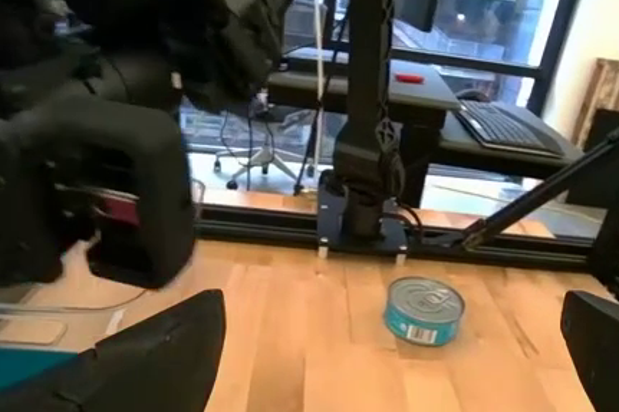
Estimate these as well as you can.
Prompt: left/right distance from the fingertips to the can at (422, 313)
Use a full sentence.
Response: To be in line with the can at (422, 313), the fingertips should slide 72 mm right.

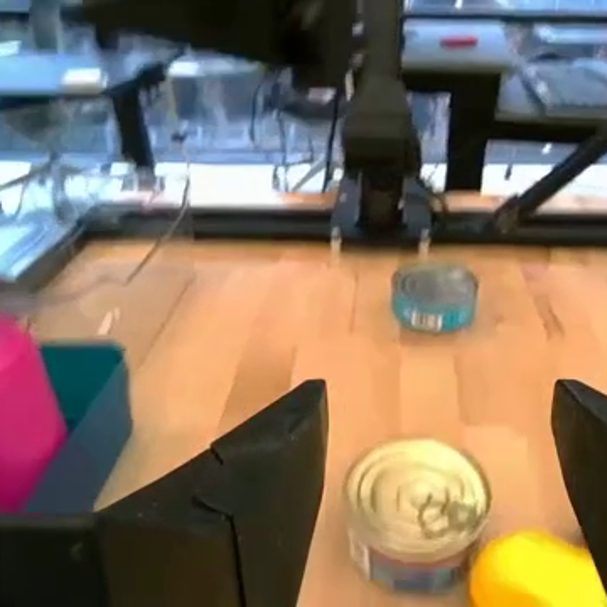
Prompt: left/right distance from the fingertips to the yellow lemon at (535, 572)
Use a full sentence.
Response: To be in line with the yellow lemon at (535, 572), the fingertips should slide 69 mm right.

